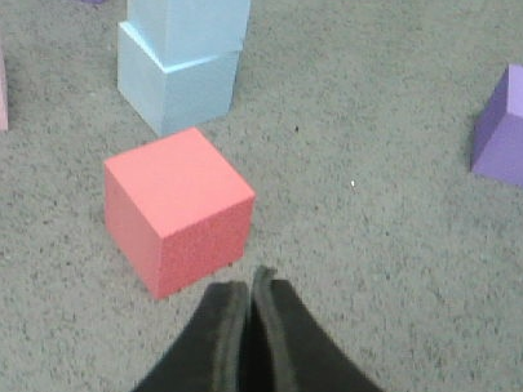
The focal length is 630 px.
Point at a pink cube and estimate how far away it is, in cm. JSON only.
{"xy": [178, 205], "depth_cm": 32.7}
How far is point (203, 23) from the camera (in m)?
0.397
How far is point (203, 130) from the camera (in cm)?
45.8
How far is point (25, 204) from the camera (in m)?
0.389
